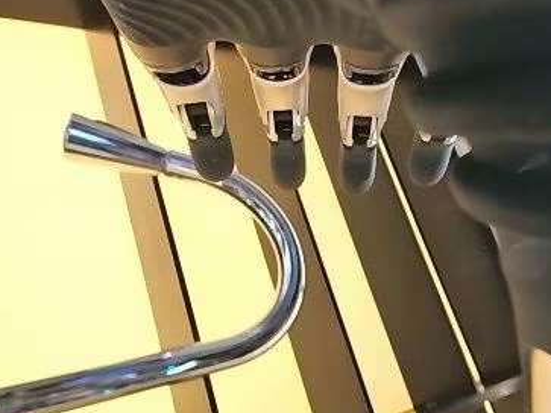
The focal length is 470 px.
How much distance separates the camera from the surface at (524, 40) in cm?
5.3 centimetres

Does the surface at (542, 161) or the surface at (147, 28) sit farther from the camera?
the surface at (147, 28)

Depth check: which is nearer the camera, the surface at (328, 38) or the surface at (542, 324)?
the surface at (542, 324)

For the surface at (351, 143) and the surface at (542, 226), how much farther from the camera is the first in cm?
11.5 centimetres

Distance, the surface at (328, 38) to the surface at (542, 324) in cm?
6.1 centimetres

